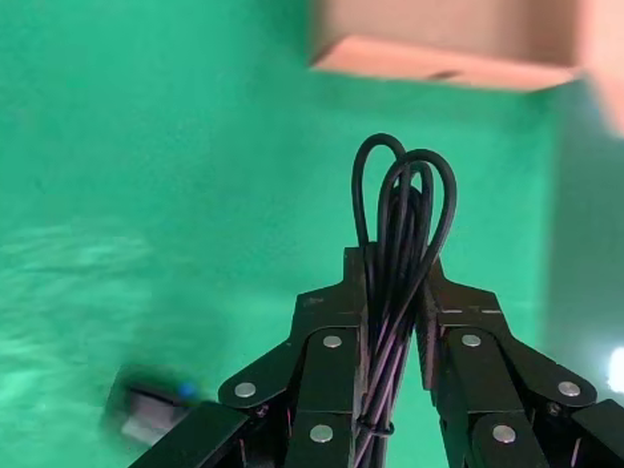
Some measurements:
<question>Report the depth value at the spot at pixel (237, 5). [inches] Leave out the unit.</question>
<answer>14.5</answer>
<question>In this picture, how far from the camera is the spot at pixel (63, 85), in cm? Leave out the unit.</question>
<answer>33.7</answer>
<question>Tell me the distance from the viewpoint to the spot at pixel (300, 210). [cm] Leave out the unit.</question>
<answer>37.7</answer>
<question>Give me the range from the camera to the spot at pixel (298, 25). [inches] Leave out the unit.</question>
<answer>14.9</answer>
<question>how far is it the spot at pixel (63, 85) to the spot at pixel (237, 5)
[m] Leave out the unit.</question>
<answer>0.113</answer>
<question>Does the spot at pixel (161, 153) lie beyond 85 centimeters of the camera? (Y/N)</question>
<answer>N</answer>
